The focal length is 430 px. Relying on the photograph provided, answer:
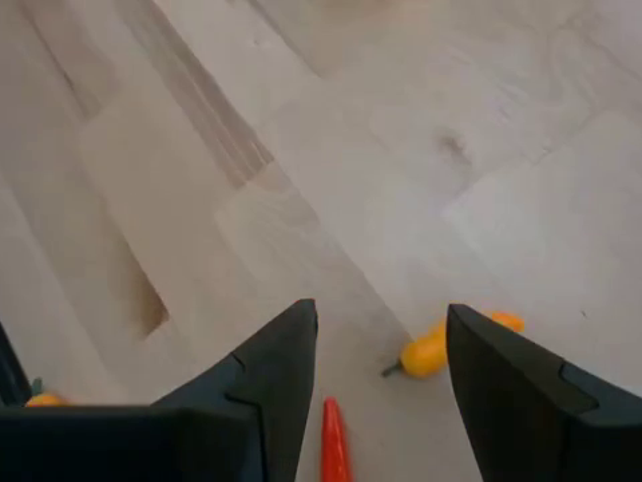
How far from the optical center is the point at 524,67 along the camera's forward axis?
20.4 centimetres

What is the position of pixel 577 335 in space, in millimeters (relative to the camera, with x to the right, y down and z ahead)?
(110, 40, 179)

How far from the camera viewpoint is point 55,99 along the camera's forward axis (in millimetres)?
277

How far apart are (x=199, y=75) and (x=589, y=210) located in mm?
215

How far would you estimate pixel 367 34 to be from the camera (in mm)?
229

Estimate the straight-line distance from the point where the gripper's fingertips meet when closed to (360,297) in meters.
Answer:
0.099

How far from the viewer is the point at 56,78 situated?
0.280m

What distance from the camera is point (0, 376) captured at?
0.830 ft

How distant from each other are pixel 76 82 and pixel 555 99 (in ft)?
0.897

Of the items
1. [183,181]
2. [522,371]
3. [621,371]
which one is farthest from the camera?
[183,181]

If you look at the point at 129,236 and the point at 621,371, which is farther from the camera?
the point at 129,236

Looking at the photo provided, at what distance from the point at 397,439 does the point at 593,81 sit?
0.188m

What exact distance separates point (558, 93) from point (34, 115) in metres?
0.302

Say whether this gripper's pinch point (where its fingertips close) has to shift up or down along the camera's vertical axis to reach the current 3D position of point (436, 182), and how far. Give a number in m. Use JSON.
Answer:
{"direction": "up", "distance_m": 0.047}

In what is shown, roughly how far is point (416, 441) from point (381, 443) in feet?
0.051

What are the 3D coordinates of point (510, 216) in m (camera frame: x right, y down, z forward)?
(0.087, -0.011, 0.194)

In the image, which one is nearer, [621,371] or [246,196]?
[621,371]

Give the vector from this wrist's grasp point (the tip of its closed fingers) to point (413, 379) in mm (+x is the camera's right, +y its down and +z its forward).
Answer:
(26, 43, 86)

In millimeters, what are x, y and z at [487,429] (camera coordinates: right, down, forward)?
(32, 36, 81)

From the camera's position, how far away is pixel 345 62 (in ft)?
0.753

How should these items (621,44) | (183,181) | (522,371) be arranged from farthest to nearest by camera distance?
(183,181)
(621,44)
(522,371)

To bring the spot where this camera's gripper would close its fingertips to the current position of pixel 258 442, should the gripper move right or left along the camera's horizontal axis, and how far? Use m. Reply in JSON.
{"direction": "left", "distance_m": 0.025}

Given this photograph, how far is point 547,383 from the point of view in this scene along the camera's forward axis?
6.5 centimetres

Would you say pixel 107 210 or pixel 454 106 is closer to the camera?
pixel 454 106

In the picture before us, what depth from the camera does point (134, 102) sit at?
0.261 m

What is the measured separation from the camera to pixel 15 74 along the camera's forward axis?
0.290m

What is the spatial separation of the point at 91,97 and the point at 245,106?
0.338 feet
